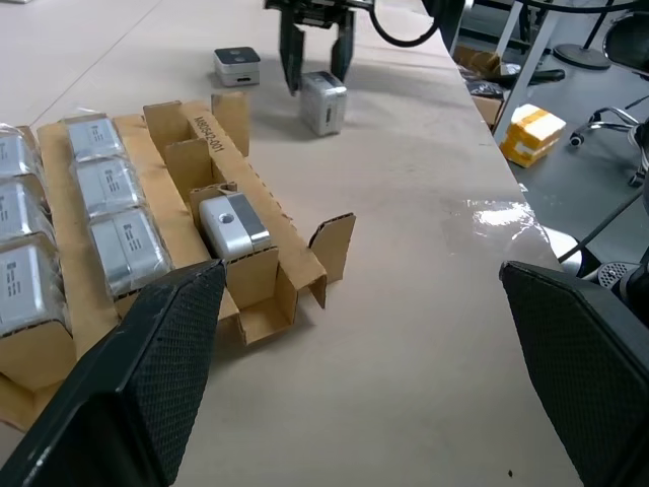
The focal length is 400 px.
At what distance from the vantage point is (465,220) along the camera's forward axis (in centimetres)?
27.4

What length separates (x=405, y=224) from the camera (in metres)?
0.265

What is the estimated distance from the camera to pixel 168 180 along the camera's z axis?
0.214 meters

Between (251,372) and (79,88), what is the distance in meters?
0.321

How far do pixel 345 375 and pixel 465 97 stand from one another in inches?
13.13

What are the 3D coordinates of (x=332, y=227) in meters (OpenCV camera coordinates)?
(0.003, -0.008, 0.186)

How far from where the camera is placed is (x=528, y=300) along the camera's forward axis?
0.088 metres

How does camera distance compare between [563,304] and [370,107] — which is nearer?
[563,304]

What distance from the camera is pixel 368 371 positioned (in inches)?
7.35

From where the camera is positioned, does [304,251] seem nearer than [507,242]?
Yes

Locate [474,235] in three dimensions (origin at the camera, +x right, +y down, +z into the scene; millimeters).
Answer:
(98, -6, 263)

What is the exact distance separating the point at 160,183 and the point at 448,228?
0.179m

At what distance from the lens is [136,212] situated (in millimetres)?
180

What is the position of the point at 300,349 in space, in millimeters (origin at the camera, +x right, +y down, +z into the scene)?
(-12, 50, 193)

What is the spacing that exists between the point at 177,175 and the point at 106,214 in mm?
60

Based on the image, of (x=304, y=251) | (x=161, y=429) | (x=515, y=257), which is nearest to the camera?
(x=161, y=429)

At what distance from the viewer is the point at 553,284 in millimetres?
80

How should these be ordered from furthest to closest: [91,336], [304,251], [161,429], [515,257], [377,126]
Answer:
[377,126]
[515,257]
[304,251]
[91,336]
[161,429]

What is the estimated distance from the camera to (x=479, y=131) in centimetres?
36.2

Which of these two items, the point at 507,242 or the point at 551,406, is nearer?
the point at 551,406

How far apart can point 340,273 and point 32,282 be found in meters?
0.138

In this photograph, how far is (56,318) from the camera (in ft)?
0.475

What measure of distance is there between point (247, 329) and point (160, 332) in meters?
0.127
